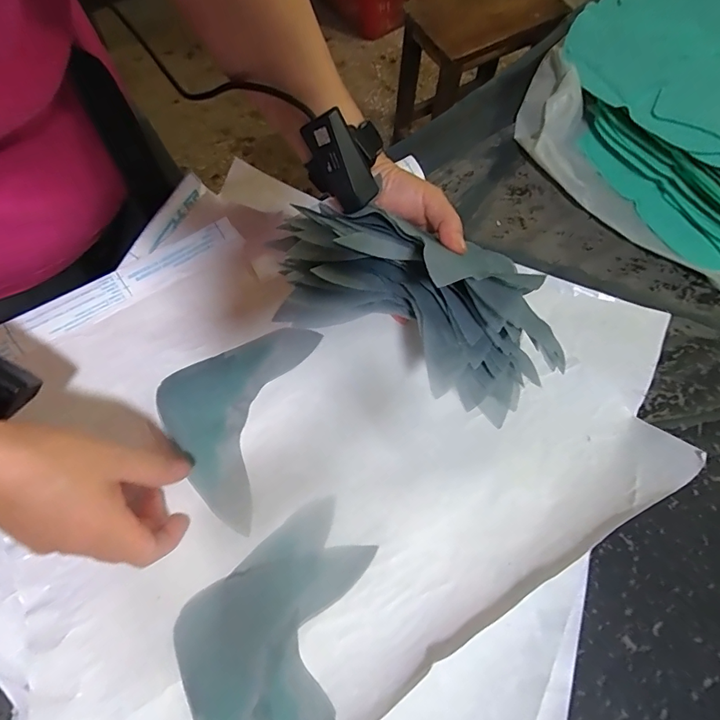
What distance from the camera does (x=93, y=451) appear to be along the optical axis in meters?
0.272

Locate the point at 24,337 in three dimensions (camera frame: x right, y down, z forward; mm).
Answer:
(-286, -19, 364)

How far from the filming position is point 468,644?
283 mm

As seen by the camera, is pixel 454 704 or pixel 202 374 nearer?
pixel 454 704

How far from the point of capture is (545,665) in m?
0.277

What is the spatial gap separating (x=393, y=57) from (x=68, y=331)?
163.7cm

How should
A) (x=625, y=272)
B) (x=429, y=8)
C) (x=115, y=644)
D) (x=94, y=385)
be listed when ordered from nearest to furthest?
(x=115, y=644), (x=94, y=385), (x=625, y=272), (x=429, y=8)

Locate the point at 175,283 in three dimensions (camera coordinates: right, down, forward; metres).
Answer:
(-0.171, -0.071, 0.393)

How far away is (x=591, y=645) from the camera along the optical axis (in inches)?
12.29

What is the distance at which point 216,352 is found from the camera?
383mm

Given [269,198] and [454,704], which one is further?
[269,198]

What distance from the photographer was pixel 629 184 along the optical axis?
451 mm

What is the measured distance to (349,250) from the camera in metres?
0.299

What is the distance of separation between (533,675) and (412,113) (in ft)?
4.016

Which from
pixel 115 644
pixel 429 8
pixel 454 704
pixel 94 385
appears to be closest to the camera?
pixel 454 704

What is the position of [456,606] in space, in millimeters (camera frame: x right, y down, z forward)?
(70, 179, 301)

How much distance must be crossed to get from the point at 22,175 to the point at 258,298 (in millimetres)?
185

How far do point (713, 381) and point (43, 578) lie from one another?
591 millimetres

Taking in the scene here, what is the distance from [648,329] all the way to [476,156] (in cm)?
25.2

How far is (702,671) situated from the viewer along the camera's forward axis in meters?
0.306

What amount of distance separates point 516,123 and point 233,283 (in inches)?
14.09

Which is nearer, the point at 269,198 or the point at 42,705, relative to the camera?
the point at 42,705

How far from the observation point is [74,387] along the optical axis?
0.367 meters
